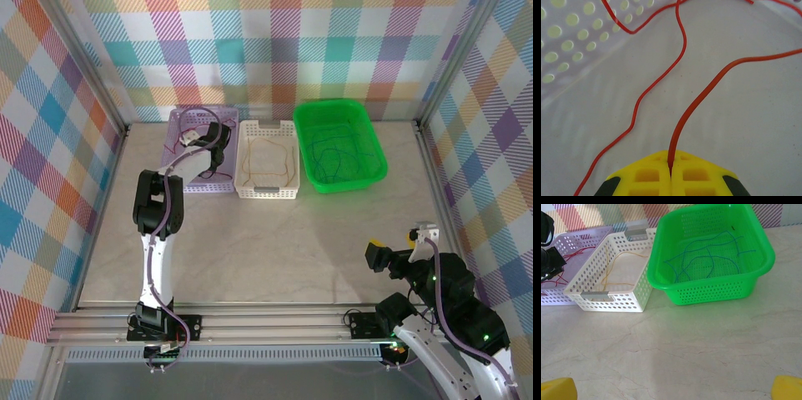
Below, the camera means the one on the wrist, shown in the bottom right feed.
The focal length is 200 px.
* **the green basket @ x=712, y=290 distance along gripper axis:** 323 mm
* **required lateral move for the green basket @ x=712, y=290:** Right
